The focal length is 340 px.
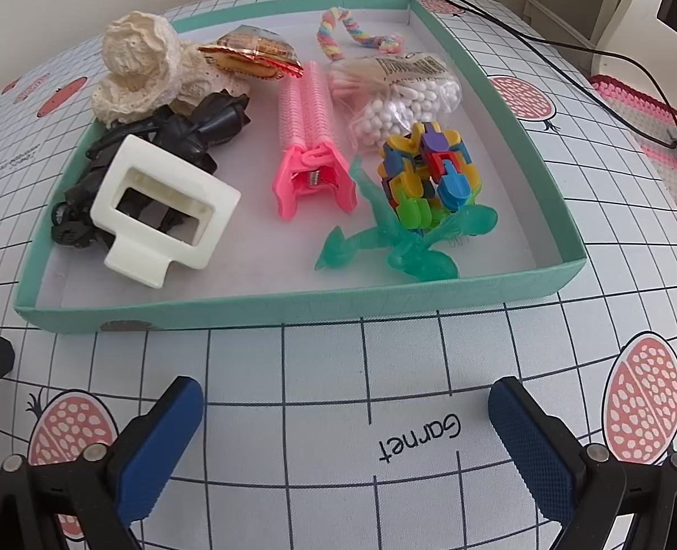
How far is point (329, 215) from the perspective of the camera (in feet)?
0.470

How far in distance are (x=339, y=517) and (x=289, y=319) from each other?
0.070 metres

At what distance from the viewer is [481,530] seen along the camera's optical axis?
0.279ft

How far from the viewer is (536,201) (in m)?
0.127

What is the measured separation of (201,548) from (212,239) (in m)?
0.113

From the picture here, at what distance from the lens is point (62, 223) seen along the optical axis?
0.120 m

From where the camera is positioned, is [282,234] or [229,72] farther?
[229,72]

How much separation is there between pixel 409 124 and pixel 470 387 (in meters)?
0.114

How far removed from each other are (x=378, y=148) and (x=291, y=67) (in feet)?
0.210

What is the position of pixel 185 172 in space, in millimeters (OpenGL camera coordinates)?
(-54, 36, -109)

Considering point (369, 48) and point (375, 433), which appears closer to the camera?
point (375, 433)

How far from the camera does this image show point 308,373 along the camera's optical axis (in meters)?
0.115

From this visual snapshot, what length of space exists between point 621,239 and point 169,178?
216mm

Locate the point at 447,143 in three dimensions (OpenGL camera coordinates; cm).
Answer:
(3.9, 4.7, -11.2)

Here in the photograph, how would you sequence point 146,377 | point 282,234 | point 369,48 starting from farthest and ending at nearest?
point 369,48 > point 282,234 > point 146,377

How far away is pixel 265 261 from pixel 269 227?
1.6cm

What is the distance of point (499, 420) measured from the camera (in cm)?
9.5

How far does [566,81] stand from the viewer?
0.221 meters

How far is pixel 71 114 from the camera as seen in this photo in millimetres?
219

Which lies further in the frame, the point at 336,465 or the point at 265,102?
the point at 265,102

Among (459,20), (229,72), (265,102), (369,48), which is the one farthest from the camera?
(459,20)

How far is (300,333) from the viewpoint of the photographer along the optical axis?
0.398 ft

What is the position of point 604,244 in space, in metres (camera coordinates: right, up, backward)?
(0.136, 0.016, -0.138)
